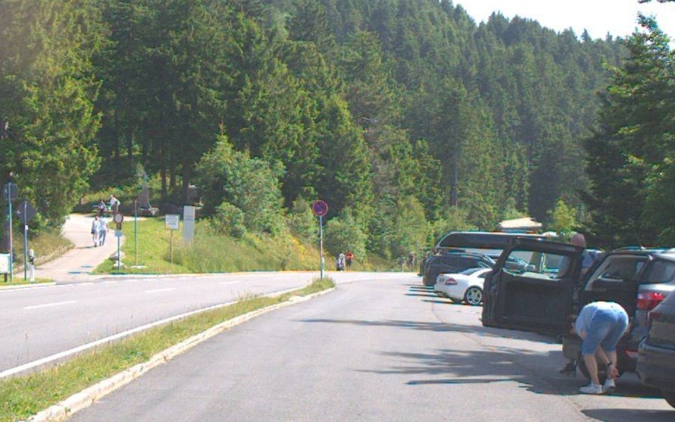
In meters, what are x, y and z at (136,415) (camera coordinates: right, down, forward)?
(-1.78, 1.73, 10.70)

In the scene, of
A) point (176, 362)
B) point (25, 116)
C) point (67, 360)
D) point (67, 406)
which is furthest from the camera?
point (25, 116)

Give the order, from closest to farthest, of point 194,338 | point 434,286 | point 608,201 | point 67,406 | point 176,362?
point 67,406, point 176,362, point 194,338, point 434,286, point 608,201

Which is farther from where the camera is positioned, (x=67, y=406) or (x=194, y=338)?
(x=194, y=338)

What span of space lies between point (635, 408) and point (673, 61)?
18.1 m

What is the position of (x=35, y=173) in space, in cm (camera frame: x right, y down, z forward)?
(-1485, -176, 5912)

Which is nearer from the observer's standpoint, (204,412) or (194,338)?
(204,412)

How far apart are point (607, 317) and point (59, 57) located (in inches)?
2004

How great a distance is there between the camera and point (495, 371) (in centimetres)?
1543

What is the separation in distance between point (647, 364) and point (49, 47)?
48.2m

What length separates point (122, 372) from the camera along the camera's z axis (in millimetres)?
13158

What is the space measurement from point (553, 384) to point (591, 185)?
44006 mm

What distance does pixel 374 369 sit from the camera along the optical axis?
15222 millimetres

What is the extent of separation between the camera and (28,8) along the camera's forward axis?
58019 millimetres

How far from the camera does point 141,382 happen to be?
1309 cm

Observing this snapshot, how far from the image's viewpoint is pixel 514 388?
13.5 metres

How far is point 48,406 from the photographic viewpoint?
1013 cm

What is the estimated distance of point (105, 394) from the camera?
11.9 metres

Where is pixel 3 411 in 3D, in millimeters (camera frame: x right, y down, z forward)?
(-2659, 1519, 9527)

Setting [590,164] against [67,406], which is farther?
[590,164]

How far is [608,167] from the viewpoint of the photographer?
183 feet

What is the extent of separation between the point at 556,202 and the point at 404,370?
5017 cm

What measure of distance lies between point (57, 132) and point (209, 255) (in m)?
17.2
